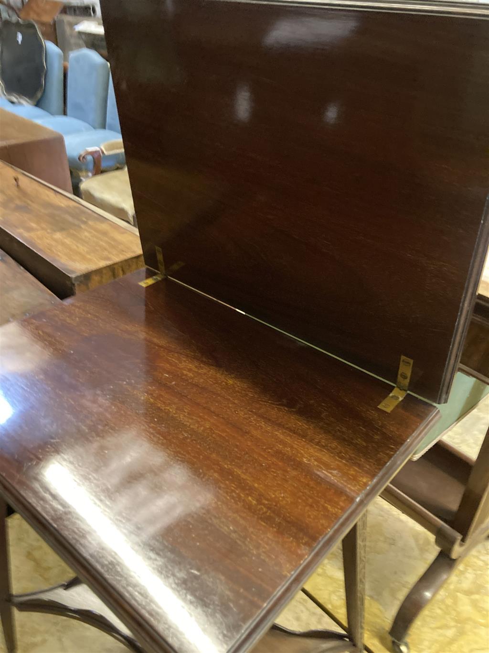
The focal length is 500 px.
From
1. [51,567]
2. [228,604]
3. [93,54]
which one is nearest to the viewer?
[228,604]

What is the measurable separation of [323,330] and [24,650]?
3.34ft

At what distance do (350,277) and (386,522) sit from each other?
1.00 meters

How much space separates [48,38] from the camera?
14.3 feet

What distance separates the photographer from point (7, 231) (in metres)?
1.29

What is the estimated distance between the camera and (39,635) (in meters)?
1.14

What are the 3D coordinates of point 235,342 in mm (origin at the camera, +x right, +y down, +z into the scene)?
(-13, 24, 742)

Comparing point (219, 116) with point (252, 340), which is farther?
point (252, 340)

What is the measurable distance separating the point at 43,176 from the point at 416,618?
1907 mm

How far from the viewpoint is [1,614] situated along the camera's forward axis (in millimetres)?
1025

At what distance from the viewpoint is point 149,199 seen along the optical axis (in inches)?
32.2

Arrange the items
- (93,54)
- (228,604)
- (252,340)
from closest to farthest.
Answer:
(228,604), (252,340), (93,54)

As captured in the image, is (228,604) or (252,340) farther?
(252,340)

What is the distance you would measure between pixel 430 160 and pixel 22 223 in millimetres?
1165

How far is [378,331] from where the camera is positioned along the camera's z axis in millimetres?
621

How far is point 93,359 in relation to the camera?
70cm

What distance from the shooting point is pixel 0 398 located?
63 centimetres

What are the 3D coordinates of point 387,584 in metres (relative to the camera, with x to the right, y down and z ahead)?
(0.35, 0.63, 1.23)

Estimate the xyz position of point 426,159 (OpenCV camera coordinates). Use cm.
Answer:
(17, -16, 48)

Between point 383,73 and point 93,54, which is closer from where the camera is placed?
point 383,73

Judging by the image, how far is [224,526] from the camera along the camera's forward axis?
1.61 feet

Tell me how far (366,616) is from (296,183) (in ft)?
3.42

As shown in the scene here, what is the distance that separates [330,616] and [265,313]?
0.82m
